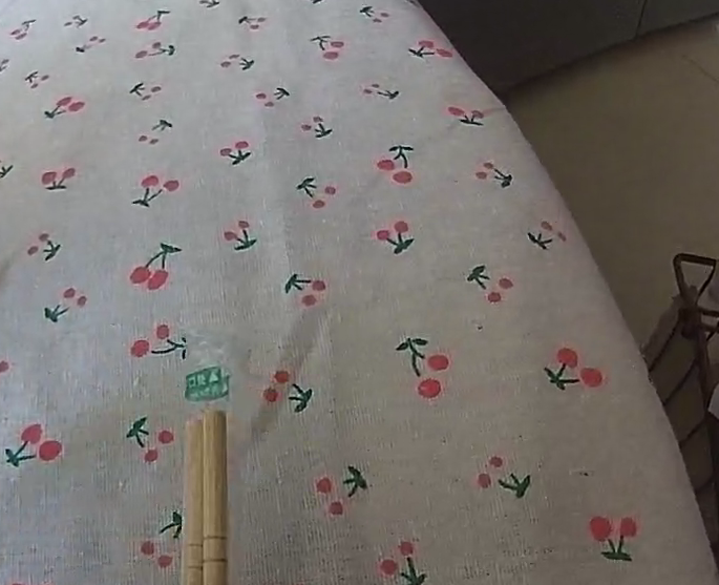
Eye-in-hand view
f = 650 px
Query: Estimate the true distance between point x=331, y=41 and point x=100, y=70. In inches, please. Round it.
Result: Estimated: 4 inches.
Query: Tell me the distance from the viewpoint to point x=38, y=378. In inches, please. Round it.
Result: 7 inches or so.
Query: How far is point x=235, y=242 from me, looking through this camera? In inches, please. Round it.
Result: 8 inches or so.
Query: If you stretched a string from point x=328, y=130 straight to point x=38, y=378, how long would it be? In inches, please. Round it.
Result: Roughly 5 inches.
